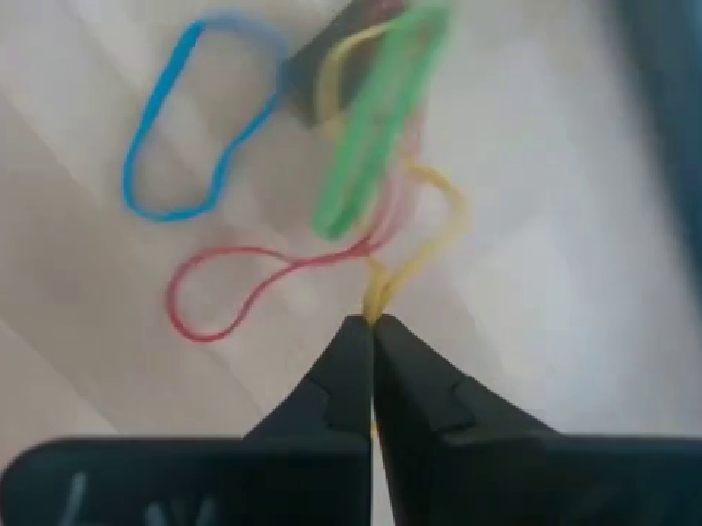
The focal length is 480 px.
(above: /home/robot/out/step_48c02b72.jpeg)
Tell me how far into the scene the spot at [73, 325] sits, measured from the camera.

16.0 cm

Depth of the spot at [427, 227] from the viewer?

19.0 cm

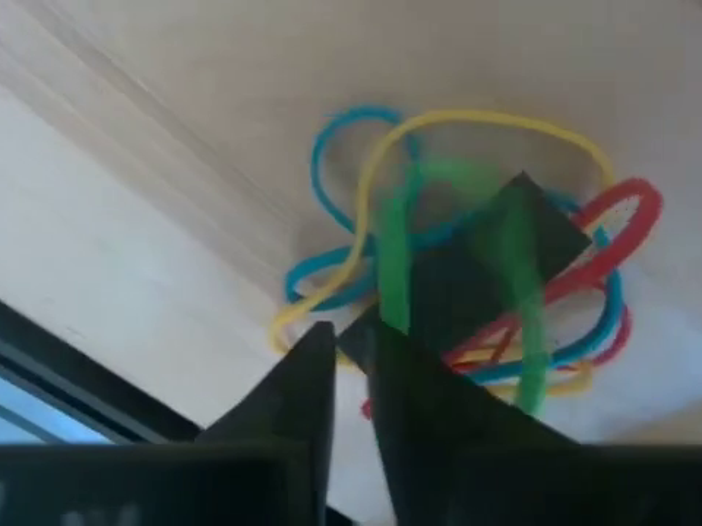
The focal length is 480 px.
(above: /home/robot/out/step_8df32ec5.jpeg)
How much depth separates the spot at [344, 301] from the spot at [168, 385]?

2.8 cm

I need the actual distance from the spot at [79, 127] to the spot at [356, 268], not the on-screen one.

7.2 cm

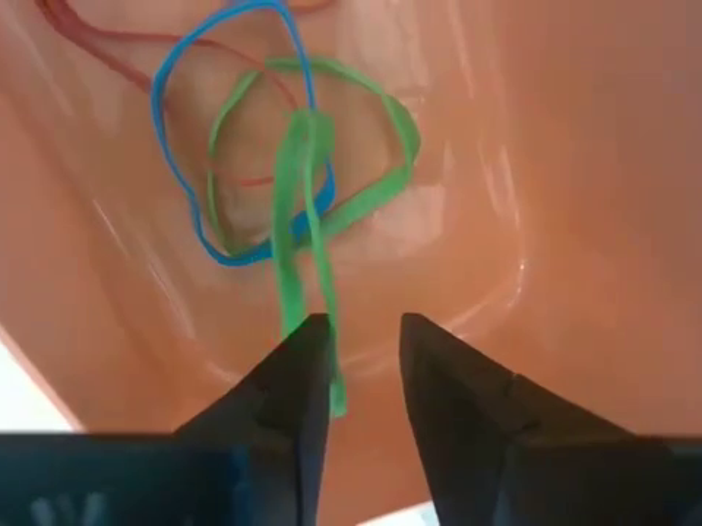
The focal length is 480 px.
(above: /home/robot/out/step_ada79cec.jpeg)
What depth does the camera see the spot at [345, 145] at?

13.1 cm

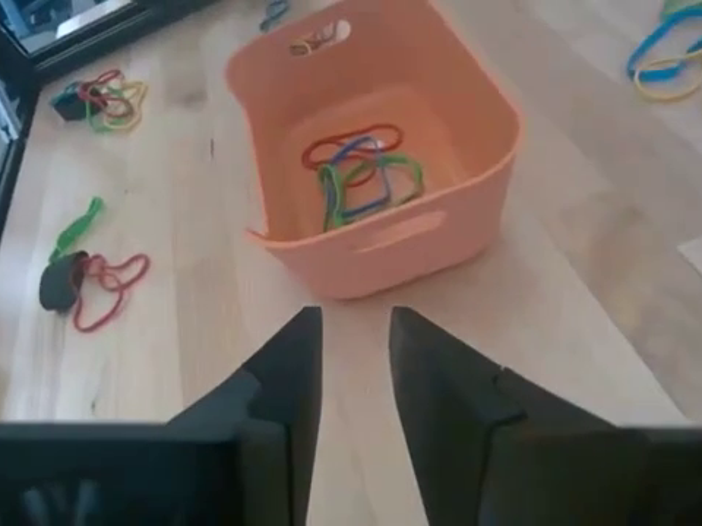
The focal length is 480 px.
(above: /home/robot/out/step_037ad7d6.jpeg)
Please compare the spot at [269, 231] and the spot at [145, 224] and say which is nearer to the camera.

the spot at [269, 231]

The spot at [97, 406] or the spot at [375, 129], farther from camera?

the spot at [375, 129]

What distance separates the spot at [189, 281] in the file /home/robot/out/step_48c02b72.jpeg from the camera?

16.8 cm

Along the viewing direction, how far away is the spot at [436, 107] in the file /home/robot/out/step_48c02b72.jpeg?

17.7 cm

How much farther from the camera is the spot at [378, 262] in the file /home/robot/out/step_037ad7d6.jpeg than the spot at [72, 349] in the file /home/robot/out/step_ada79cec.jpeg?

14.0 cm

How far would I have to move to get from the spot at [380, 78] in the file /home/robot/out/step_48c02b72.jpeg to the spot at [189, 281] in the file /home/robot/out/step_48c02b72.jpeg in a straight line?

9.9 cm

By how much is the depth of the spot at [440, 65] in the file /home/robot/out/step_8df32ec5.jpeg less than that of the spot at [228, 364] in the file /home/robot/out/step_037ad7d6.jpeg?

19.1 cm

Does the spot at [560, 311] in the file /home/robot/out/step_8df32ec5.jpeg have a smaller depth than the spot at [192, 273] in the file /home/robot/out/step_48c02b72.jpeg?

yes

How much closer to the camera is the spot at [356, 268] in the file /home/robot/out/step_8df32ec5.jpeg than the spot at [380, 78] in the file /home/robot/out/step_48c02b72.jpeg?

5.0 cm

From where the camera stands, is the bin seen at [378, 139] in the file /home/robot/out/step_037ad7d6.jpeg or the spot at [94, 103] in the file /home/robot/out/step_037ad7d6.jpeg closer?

the bin seen at [378, 139] in the file /home/robot/out/step_037ad7d6.jpeg

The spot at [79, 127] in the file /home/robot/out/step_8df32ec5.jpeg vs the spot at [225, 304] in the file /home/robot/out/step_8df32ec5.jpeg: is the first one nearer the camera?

yes

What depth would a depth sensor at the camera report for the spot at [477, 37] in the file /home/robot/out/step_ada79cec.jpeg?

12.2 cm

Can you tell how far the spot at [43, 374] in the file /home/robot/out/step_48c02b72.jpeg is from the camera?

16.1 cm

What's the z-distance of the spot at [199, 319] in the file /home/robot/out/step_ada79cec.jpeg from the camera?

14.8 cm

